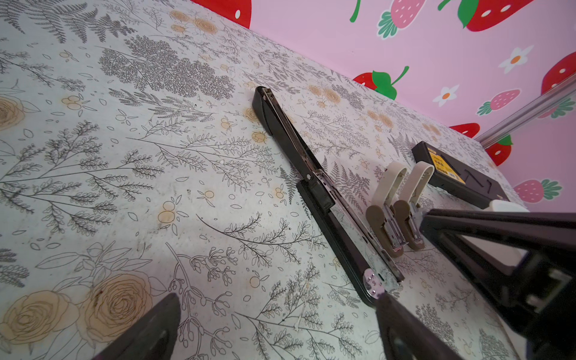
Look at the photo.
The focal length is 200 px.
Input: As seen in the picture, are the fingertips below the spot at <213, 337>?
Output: no
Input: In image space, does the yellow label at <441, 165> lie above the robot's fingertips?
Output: yes
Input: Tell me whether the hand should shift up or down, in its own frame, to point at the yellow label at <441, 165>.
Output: down
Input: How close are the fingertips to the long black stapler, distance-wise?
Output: ~15.2 cm
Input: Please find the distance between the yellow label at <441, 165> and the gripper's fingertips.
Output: ~44.7 cm
